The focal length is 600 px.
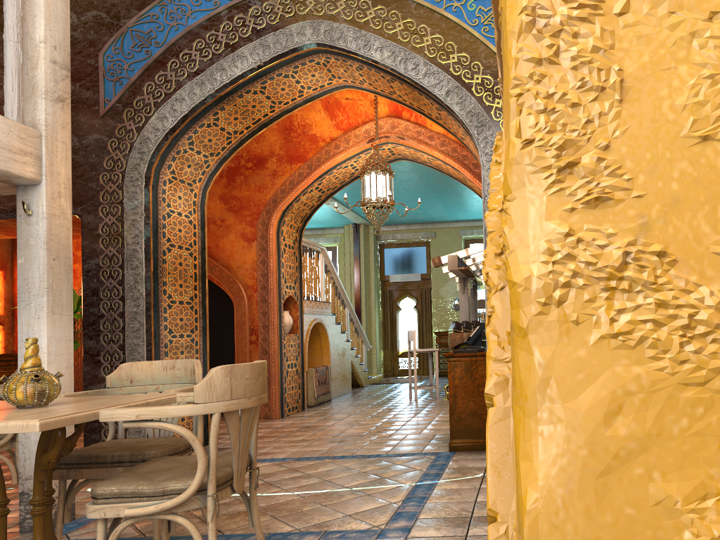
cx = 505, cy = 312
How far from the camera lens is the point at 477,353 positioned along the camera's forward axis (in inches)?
247

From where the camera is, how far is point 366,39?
6.29 meters

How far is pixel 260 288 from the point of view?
378 inches

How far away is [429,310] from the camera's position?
17.5 metres

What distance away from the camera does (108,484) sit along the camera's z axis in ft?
8.76

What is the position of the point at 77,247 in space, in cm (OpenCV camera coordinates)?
(-697, -107, 976)

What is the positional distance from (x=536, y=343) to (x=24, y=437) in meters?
5.17

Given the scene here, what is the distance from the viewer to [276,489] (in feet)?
16.7

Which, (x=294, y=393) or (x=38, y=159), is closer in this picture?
(x=38, y=159)

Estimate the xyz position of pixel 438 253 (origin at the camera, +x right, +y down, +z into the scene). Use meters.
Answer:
(-1.94, -1.72, 17.37)

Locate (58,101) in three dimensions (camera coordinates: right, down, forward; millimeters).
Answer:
(-3324, -1563, 4429)

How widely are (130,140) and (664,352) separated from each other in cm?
756

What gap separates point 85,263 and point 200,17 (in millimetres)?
2900

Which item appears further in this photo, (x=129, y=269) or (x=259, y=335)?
(x=259, y=335)

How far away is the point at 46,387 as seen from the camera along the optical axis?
286 cm

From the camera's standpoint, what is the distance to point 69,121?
14.8 ft

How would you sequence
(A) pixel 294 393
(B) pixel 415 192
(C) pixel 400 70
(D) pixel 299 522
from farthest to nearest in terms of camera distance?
(B) pixel 415 192 → (A) pixel 294 393 → (C) pixel 400 70 → (D) pixel 299 522

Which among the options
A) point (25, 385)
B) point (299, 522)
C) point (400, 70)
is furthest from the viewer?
point (400, 70)

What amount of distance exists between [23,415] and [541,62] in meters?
3.04

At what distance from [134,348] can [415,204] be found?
9213mm

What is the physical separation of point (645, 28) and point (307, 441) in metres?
7.59

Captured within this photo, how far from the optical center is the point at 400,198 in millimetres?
14063

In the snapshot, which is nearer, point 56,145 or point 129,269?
point 56,145
